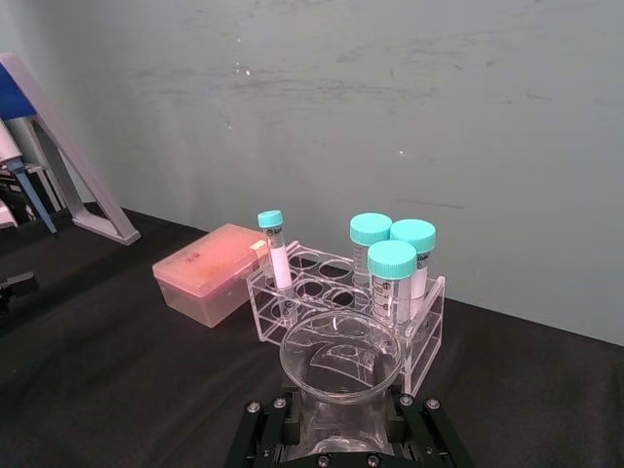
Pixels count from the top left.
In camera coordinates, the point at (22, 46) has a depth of 1202 mm.
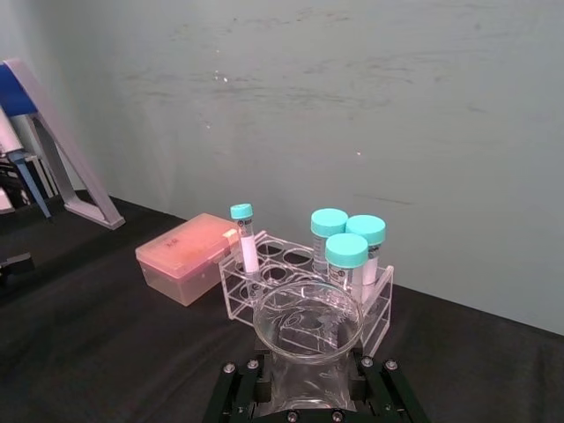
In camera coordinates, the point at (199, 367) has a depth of 332 mm.
